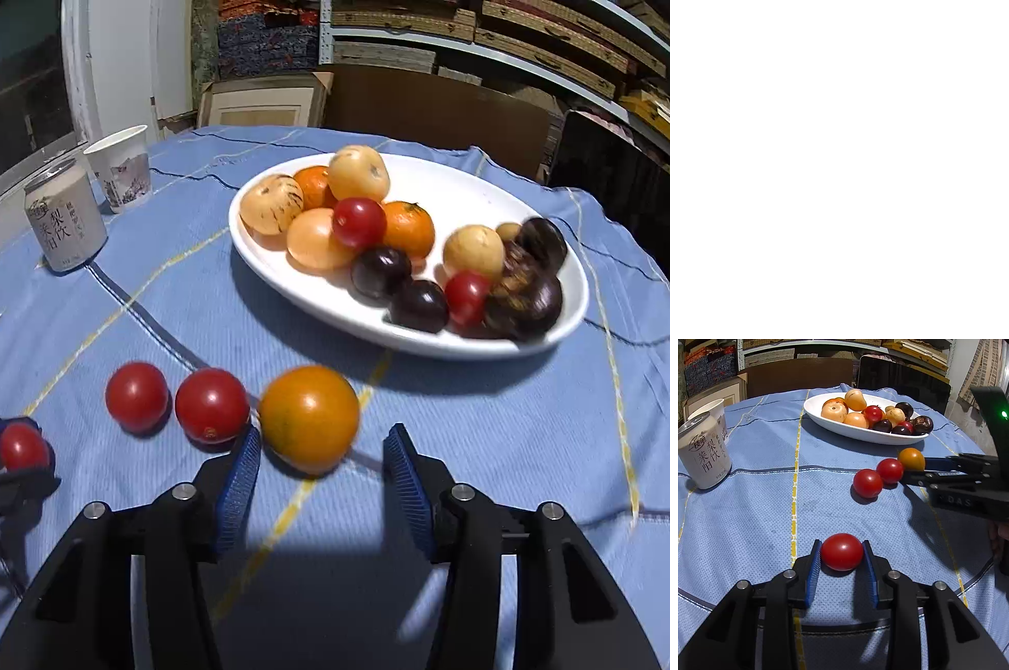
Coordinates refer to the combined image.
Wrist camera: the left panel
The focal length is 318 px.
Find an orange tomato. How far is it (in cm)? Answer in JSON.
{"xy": [309, 416], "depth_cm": 10.2}
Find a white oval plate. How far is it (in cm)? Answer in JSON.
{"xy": [432, 175], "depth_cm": 26.8}
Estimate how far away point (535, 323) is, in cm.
10.8
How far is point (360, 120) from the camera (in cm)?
96.7
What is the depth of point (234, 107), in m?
1.046
